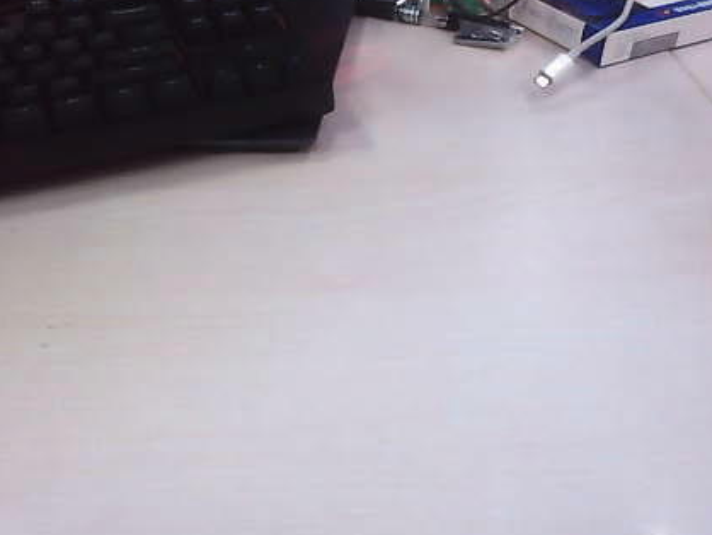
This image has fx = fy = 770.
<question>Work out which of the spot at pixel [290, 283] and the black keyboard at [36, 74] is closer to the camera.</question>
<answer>spot at pixel [290, 283]</answer>
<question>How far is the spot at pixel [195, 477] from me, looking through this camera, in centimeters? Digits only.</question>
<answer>24.9</answer>
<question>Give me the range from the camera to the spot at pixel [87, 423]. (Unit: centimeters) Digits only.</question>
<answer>26.8</answer>
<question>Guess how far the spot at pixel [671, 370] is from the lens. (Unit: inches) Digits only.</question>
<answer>11.2</answer>
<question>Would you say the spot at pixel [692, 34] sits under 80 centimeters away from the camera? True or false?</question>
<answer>true</answer>
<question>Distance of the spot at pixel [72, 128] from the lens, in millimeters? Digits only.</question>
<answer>368</answer>
